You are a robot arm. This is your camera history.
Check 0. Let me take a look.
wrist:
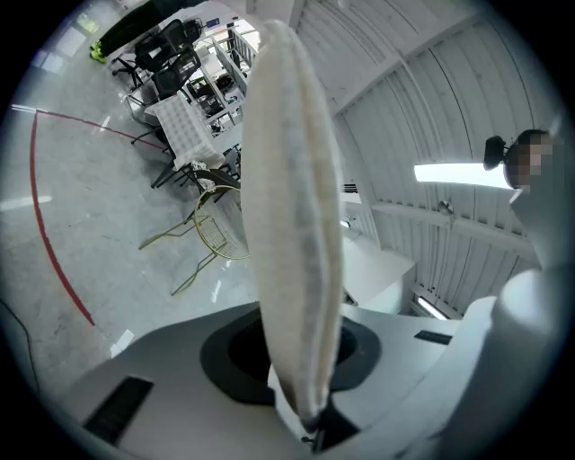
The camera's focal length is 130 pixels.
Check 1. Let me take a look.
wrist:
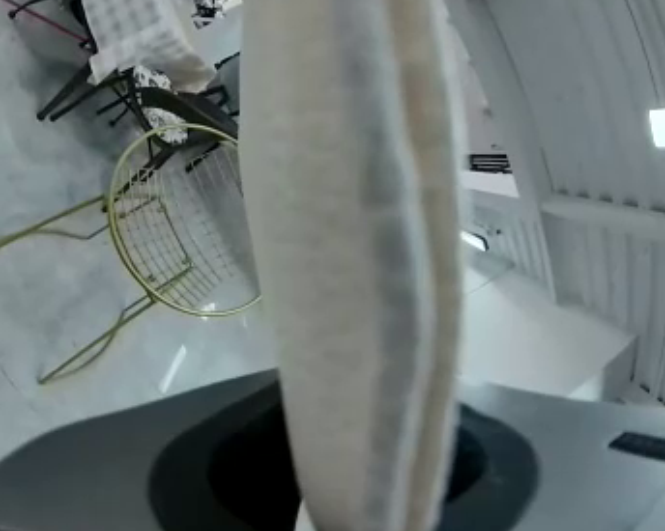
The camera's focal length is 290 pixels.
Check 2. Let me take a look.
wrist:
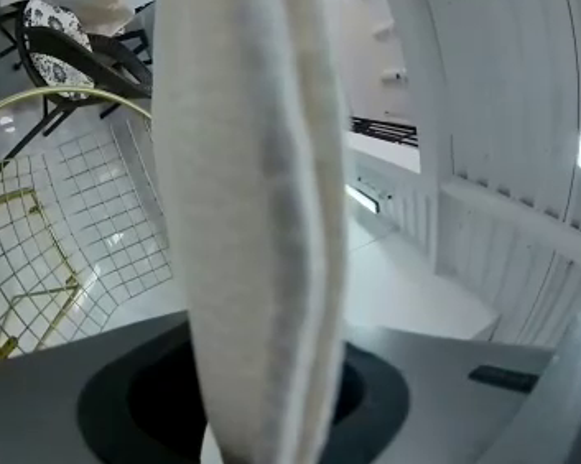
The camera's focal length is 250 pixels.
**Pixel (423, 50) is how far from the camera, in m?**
1.64

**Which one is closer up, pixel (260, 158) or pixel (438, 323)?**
pixel (260, 158)

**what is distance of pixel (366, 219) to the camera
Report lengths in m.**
4.04

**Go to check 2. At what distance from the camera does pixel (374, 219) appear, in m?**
3.97

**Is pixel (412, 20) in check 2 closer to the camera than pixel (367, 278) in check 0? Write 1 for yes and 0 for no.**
1

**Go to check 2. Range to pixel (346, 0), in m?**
4.68

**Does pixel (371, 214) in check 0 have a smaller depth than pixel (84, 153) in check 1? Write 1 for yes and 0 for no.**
0

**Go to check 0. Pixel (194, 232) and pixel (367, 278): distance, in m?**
3.05

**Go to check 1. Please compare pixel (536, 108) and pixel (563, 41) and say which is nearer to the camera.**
pixel (563, 41)

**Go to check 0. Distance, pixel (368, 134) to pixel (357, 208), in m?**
1.69

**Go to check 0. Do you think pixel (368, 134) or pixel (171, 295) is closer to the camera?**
pixel (171, 295)

